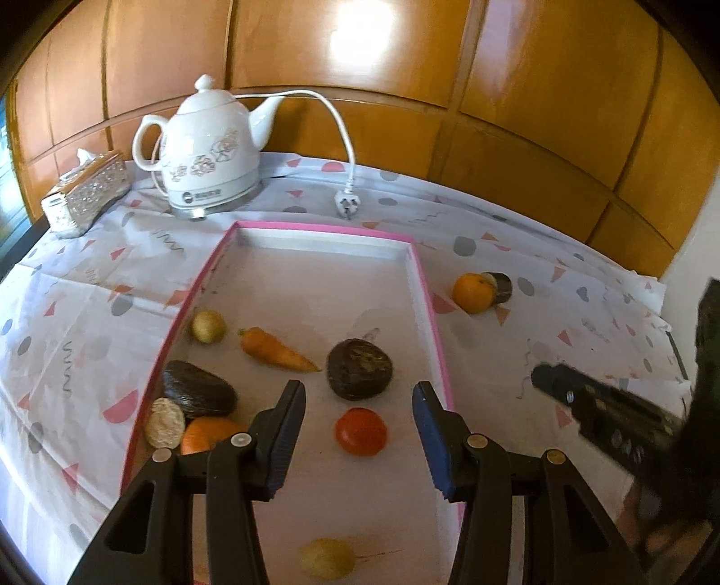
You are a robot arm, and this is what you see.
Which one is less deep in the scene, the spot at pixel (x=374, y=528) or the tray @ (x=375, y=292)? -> The spot at pixel (x=374, y=528)
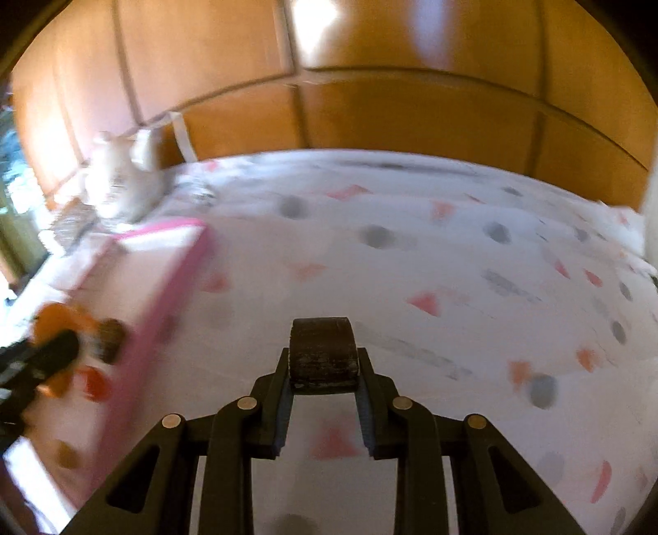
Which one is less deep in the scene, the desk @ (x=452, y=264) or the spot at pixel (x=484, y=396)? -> The spot at pixel (x=484, y=396)
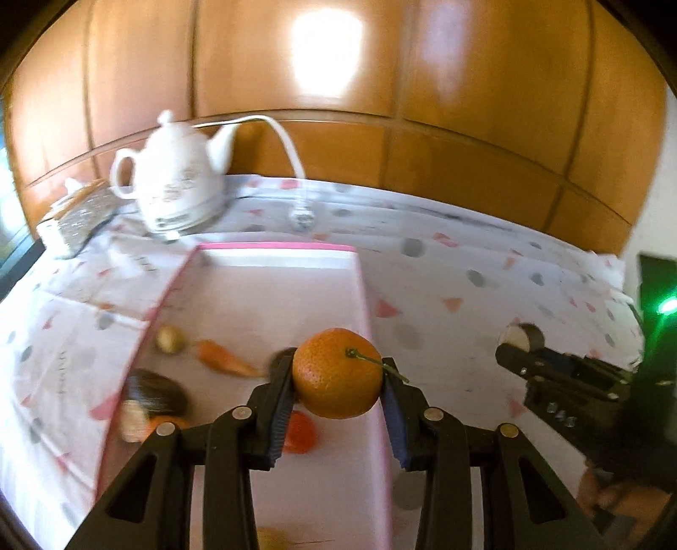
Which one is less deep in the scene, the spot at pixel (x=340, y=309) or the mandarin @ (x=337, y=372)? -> The mandarin @ (x=337, y=372)
